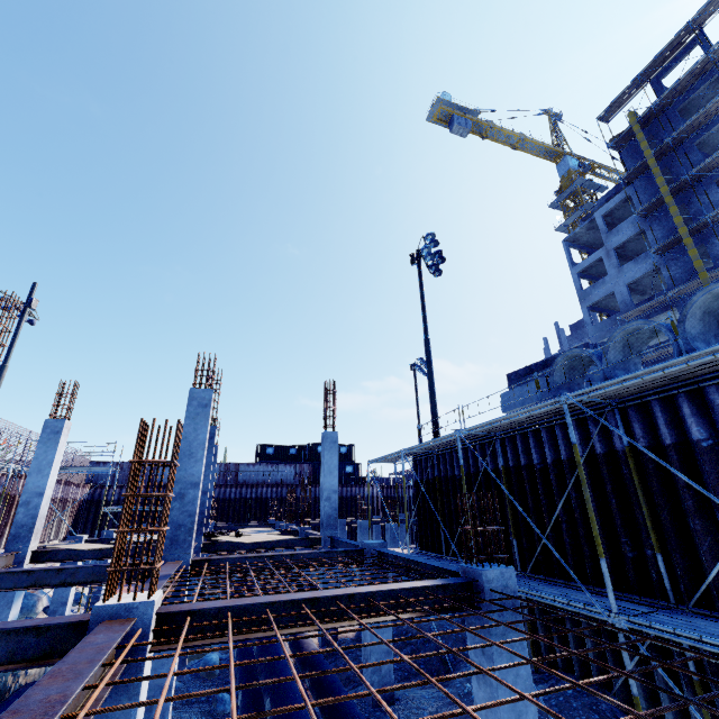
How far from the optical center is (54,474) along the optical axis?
12.3 metres

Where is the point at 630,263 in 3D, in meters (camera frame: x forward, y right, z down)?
(32.19, 24.29, -8.60)

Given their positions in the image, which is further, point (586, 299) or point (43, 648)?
point (586, 299)

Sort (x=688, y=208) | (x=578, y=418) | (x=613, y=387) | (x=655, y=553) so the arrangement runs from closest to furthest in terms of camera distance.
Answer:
1. (x=613, y=387)
2. (x=655, y=553)
3. (x=578, y=418)
4. (x=688, y=208)

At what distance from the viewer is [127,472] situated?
35438 millimetres

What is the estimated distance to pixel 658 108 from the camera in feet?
99.8

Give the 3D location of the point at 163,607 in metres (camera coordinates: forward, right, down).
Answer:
(4.36, -2.38, 3.00)

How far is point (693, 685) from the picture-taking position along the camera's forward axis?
21.1 feet

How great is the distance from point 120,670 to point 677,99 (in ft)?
152

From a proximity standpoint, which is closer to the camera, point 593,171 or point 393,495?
point 393,495

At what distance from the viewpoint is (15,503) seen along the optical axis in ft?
68.6

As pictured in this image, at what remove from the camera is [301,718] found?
5.68 metres

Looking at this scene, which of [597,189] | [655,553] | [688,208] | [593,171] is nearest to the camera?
[655,553]

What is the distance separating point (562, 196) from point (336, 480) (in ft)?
186

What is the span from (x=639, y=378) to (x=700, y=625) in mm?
3993

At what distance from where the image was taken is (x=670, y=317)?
758 centimetres

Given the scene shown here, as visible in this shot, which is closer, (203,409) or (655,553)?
(655,553)

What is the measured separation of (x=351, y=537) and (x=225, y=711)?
28251 mm

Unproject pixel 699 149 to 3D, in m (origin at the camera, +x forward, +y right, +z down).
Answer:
(29.56, 27.95, -17.23)

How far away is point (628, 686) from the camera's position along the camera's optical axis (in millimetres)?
7480

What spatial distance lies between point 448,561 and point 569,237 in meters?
38.6

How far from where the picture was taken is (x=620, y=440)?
8055 millimetres

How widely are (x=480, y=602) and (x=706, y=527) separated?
16.1 feet
